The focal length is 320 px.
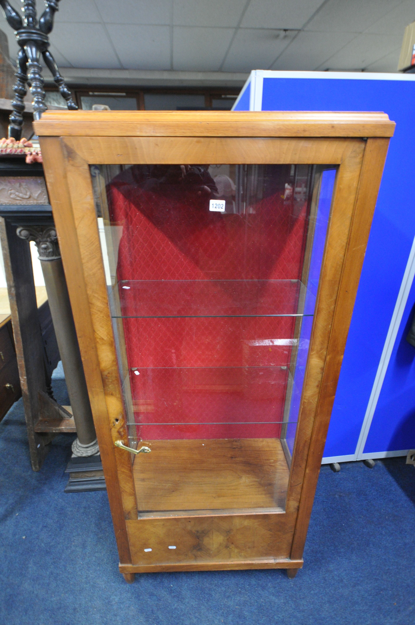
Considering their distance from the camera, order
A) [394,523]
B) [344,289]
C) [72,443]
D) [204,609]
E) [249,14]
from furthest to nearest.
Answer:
[249,14]
[72,443]
[394,523]
[204,609]
[344,289]

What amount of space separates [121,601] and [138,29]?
3988 millimetres

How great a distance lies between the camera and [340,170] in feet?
2.06

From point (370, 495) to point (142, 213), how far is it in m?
1.53

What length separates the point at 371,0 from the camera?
246 centimetres

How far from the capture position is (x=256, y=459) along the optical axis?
1.14 meters

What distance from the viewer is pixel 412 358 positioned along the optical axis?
139cm

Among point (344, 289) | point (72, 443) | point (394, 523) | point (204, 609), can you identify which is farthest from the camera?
point (72, 443)

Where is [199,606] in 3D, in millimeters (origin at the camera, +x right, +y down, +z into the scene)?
(-26, 986, 1062)

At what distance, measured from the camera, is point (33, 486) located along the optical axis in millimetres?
1475

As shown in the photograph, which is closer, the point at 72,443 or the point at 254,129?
the point at 254,129

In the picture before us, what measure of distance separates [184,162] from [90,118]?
0.60ft

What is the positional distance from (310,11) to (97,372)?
3.40 m

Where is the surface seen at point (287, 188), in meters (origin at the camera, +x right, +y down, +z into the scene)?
(0.20, -0.32, 0.81)

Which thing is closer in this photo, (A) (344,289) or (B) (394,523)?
(A) (344,289)

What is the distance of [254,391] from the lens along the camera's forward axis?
1118 mm

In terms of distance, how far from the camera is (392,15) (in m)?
2.73

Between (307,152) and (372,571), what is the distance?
1417 mm

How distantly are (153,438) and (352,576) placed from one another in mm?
868

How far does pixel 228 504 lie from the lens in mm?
1032

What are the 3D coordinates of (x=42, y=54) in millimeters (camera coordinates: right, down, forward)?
(-570, -891, 1094)

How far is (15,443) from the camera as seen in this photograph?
5.59 feet
